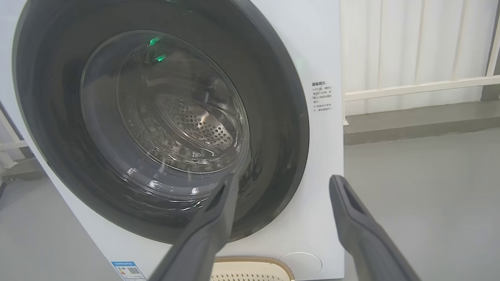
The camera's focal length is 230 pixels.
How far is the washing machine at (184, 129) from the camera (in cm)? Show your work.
Real span: about 57.5 cm
Edge pixels: (20, 131), (342, 128)
Span in the image = sqrt((342 - 20)^2 + (131 - 128)^2) = 322 px
Depth = focal length * real span / span in the image = 230 * 57.5 / 322 = 41.1 cm
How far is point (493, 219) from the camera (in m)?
0.67
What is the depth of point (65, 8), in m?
0.29
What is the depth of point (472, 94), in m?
1.29
